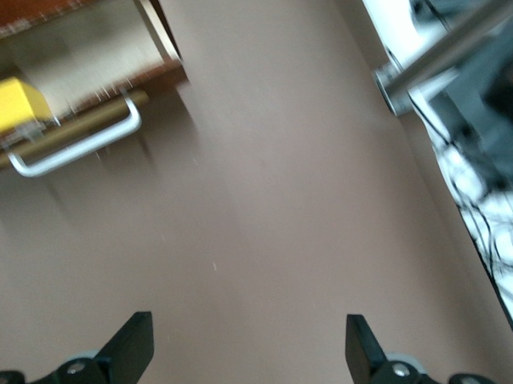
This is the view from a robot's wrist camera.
Prompt: Tell me the distance between the camera and the handle @ (125, 127). (Unit: meters)
Response: The camera is 0.419m from the handle @ (125, 127).

Prompt: To point directly at the handle @ (125, 127), which way does the arm need to shift in the wrist camera view, upward or downward?
Response: Up in the wrist-cam view.

Prompt: How far across, left or right, is the handle @ (125, 127) from the jaws in meters?
Response: Around 0.177m to the left.

